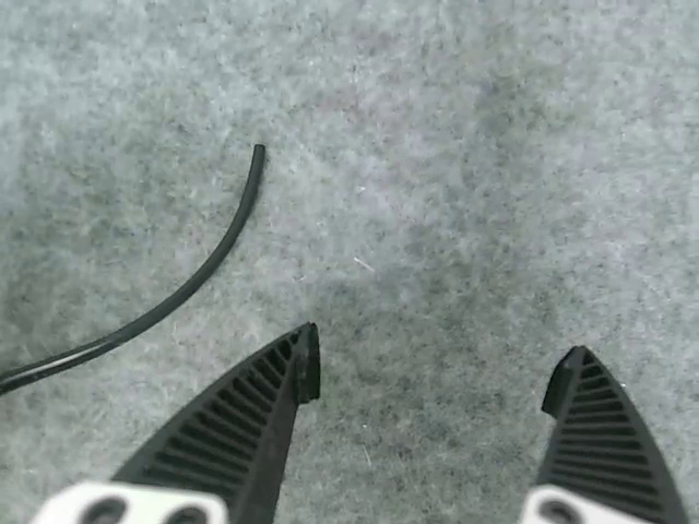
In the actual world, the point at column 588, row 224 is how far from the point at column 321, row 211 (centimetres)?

~8.7 cm

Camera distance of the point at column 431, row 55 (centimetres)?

I'd estimate 16.1 cm.

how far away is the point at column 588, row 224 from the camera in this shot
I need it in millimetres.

161 mm, roughly.

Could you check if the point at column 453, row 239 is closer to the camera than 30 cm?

yes

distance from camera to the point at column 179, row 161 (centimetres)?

About 14.6 cm.

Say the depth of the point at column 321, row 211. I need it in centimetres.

That's 14.9 cm.

